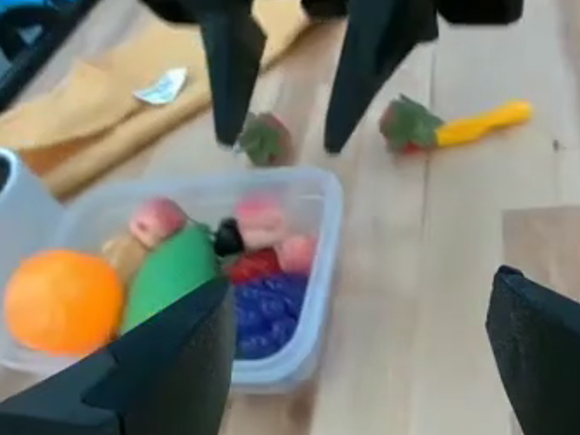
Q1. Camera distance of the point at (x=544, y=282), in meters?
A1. 0.272 meters.

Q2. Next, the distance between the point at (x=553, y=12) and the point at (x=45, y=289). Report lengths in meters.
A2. 0.399 meters.

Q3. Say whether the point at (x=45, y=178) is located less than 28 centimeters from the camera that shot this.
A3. No.

